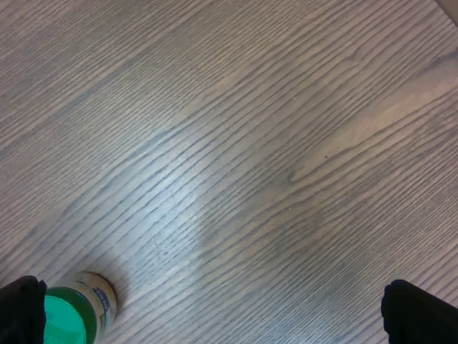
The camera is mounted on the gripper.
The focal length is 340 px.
> How far must the jaws travel forward to reach the level of the green cap at pixel <64, 335>? Reply in plain English.
Along where the gripper points, the separation between its tips and the green cap at pixel <64, 335> is 0.113 m.
> To grab the green cap at pixel <64, 335>, do I steer left or right? Reply in plain English.
Aligning the TCP with the green cap at pixel <64, 335> requires a shift to the left.
> Would a 0.2 m advance of the TCP along its approach vector fall short of the green-lidded jar at pixel <81, 301>?
No
> Is the green-lidded jar at pixel <81, 301> found on the right side of the jaws from the camera's view?
No
